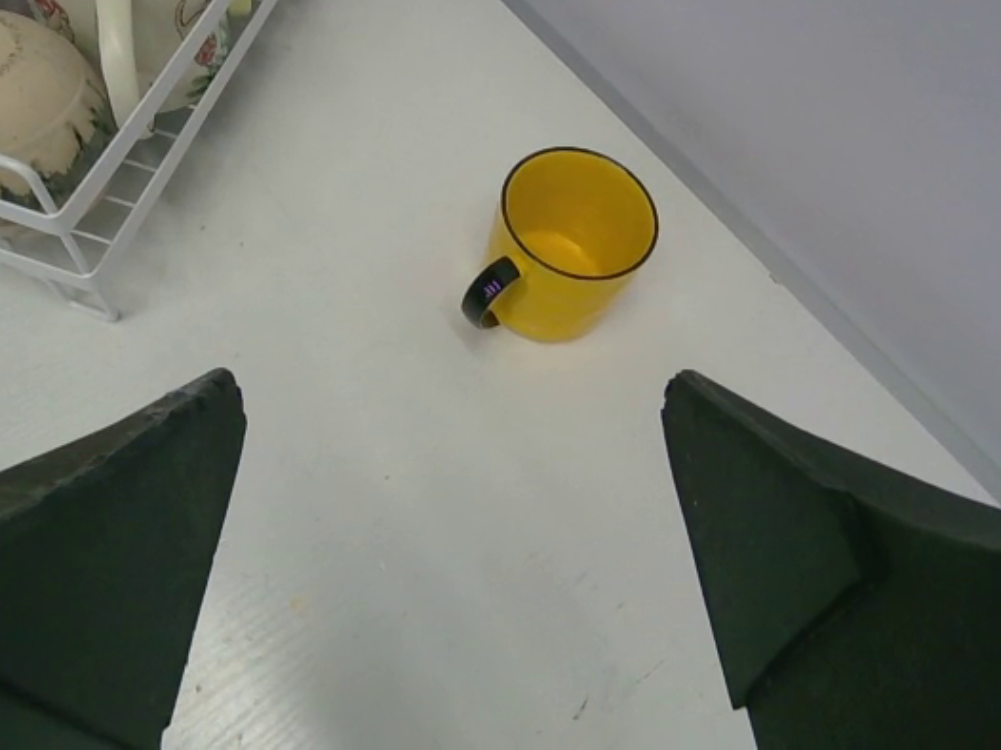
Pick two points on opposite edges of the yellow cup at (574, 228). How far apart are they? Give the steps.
Actual span ≈ 11.5 cm
Edge pixels: (535, 340), (600, 155)
Apparent span = √((600 - 535)² + (340 - 155)²) = 196 px
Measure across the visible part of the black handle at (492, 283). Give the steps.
Actual span ≈ 4.0 cm
Edge pixels: (474, 325), (505, 257)
Apparent span = √((505 - 474)² + (325 - 257)²) = 75 px
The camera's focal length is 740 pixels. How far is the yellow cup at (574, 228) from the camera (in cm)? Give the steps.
Depth = focal length × actual span / apparent span = 740 × 11.5 / 196 = 43.4 cm
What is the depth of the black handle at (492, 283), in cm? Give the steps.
Depth = focal length × actual span / apparent span = 740 × 4.0 / 75 = 39.5 cm
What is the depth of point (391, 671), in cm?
35.7
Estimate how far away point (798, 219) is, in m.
0.51
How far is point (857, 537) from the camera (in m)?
0.08
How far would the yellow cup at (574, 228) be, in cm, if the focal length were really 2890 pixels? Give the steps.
Depth = focal length × actual span / apparent span = 2890 × 11.5 / 196 = 169.6 cm
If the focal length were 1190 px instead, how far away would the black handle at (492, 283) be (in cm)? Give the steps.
Depth = focal length × actual span / apparent span = 1190 × 4.0 / 75 = 63.5 cm
